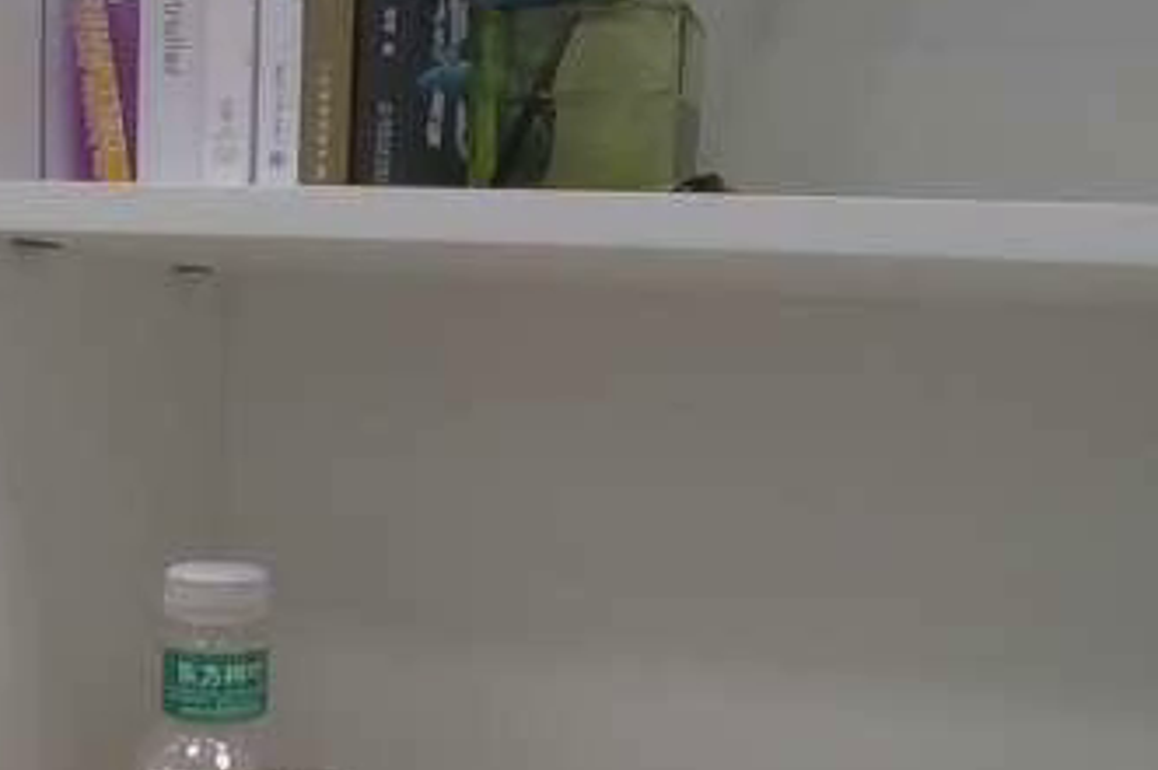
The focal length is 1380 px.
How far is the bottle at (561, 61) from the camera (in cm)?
57.1
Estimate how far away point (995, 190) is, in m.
0.645
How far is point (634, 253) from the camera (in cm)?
47.4
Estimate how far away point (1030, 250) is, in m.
0.422
